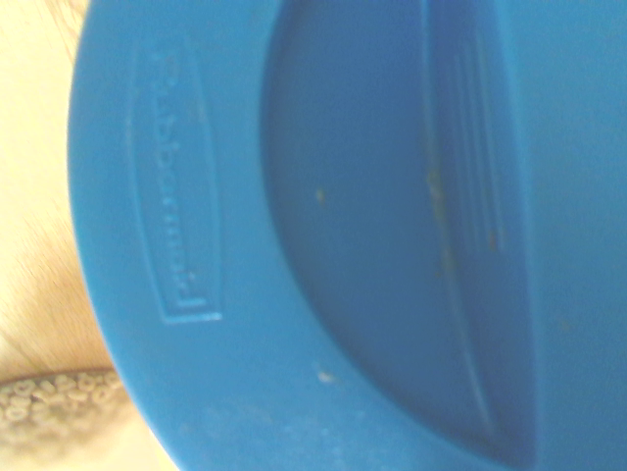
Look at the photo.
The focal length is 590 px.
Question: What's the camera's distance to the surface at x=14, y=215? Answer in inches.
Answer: 13.7 inches

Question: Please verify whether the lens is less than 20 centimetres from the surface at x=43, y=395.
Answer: No

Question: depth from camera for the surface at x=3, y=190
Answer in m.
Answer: 0.333 metres

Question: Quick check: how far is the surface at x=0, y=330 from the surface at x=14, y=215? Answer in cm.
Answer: 10.9 centimetres

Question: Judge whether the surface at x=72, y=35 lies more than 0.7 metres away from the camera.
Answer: No

